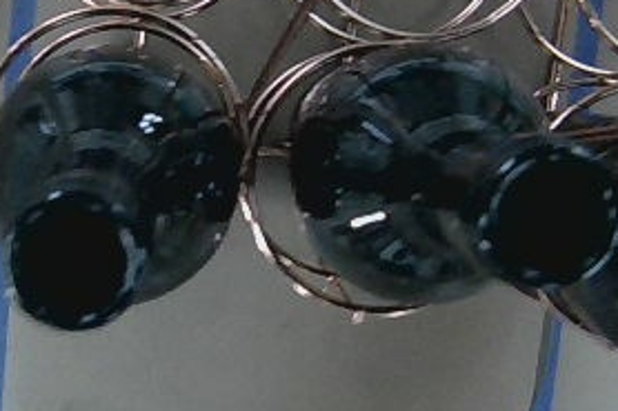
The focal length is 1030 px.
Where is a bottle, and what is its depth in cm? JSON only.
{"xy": [434, 183], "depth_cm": 23.8}
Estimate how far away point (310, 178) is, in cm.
29.1
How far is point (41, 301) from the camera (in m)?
0.18
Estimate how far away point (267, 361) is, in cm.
44.4
